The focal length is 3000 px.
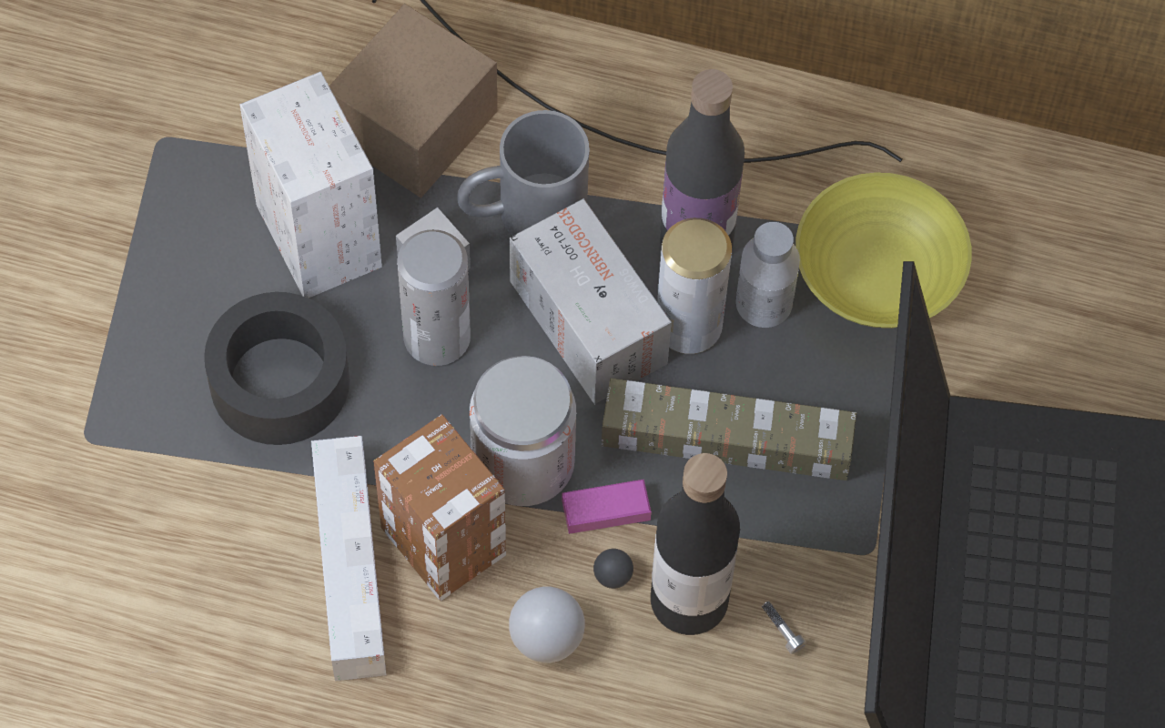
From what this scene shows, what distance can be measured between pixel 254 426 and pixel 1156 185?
0.761 m

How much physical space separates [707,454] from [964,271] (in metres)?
0.385

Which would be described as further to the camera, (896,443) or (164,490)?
(164,490)

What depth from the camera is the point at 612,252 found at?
2333 millimetres

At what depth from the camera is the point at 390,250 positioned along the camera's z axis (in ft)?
7.922

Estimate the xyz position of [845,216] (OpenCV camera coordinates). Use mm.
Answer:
(213, -119, 2420)

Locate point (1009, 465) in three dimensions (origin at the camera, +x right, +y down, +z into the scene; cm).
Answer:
(33.1, 7.9, 232.5)

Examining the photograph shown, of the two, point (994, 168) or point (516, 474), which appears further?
point (994, 168)

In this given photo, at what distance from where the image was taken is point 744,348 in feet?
7.810

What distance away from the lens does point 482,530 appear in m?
2.223

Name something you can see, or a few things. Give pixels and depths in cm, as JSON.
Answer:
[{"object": "bowl", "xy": [875, 243], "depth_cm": 242.0}, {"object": "box", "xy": [589, 299], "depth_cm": 231.5}]

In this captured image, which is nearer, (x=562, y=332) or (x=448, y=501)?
(x=448, y=501)

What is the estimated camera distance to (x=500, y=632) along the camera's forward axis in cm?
227.0

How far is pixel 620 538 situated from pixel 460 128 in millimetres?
367

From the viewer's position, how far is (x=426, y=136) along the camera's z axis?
2373mm

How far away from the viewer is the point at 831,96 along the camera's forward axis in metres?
2.487

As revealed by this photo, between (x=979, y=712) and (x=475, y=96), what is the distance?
0.633m

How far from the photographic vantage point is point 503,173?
7.714 ft
